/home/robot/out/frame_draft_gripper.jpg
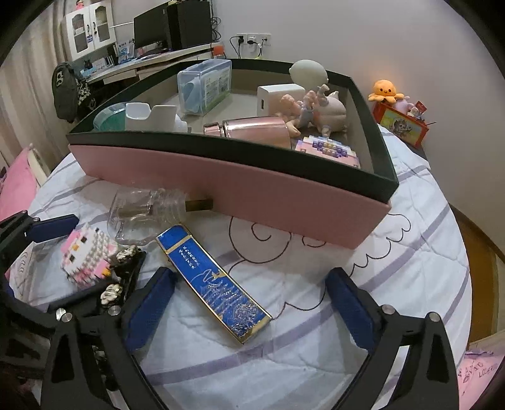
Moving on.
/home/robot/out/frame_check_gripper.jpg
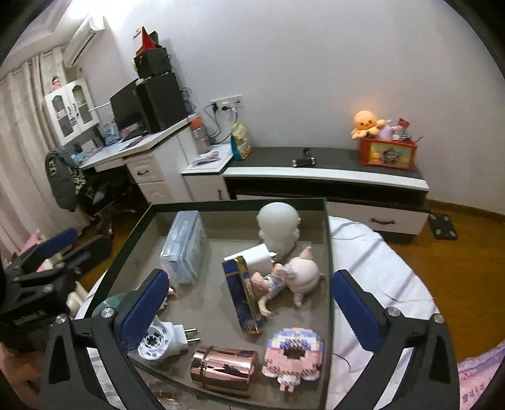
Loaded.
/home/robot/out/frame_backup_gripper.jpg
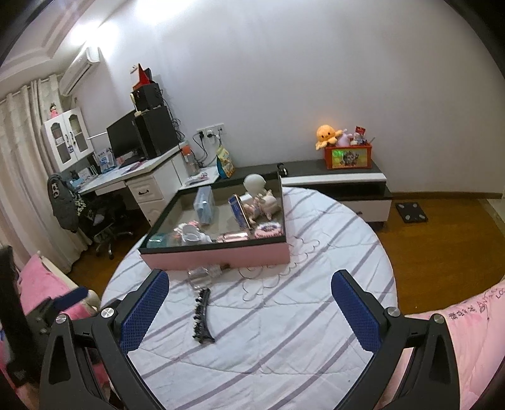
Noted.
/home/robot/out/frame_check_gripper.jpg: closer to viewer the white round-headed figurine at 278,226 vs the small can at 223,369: small can
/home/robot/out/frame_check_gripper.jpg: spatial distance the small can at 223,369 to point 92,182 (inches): 74.0
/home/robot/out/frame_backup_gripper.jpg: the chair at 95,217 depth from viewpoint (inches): 57.1
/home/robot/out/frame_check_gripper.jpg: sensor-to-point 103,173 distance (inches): 55.7
